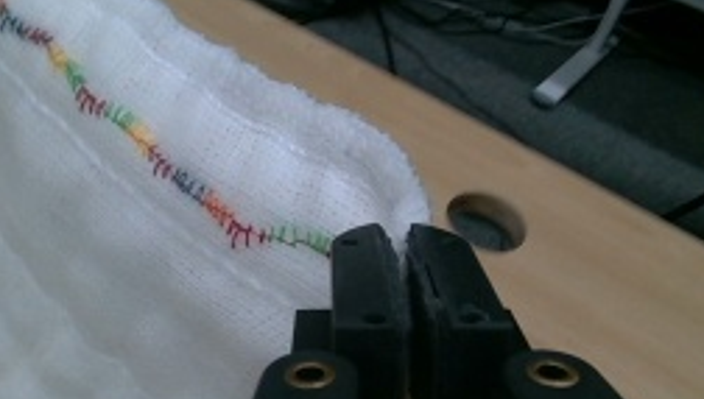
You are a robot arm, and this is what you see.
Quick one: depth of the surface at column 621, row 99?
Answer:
~1.81 m
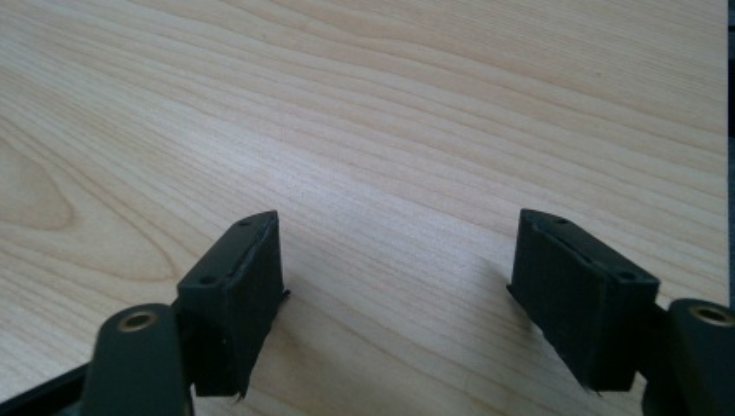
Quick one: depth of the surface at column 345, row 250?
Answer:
~0.12 m
